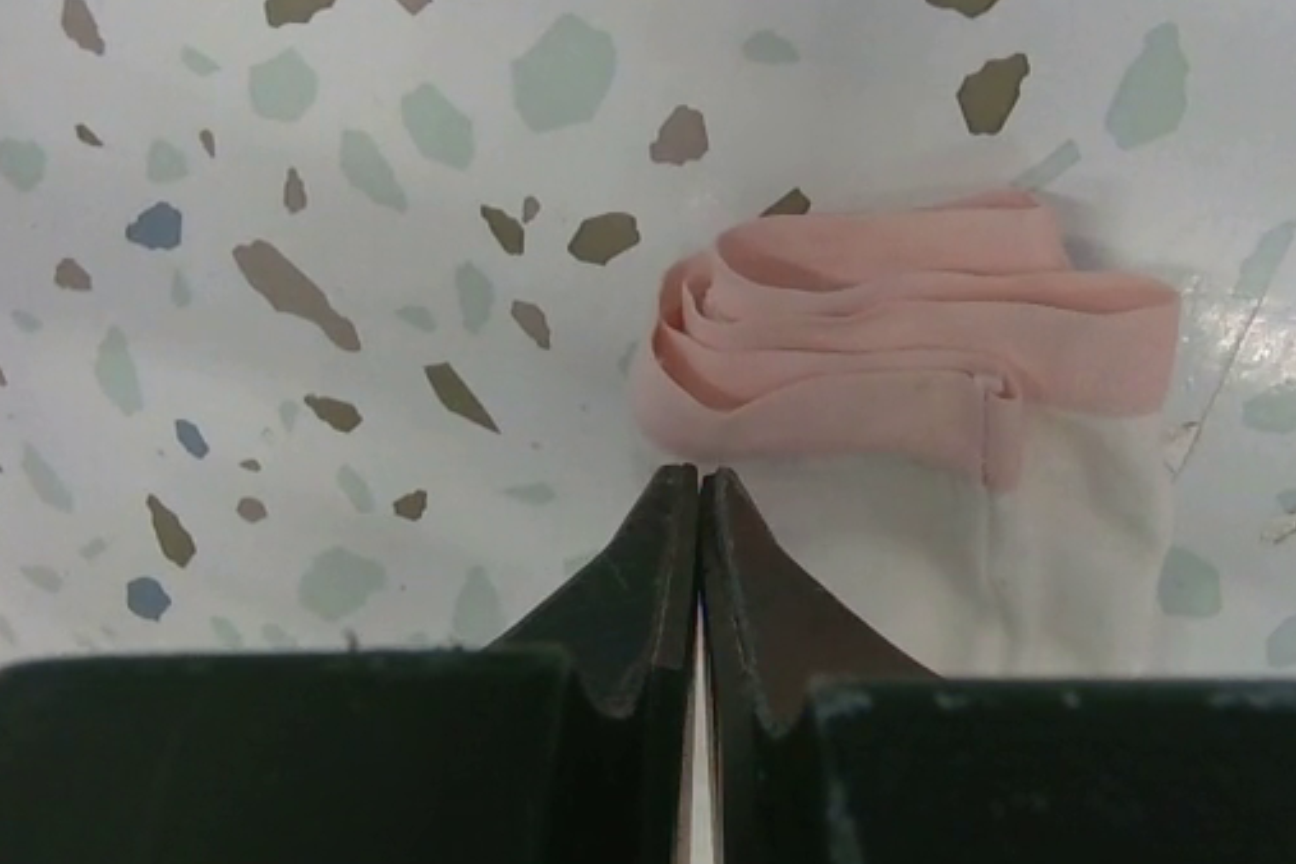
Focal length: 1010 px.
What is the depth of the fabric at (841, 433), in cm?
14.7
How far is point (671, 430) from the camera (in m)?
0.16
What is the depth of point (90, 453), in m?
0.24
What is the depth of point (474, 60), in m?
0.17
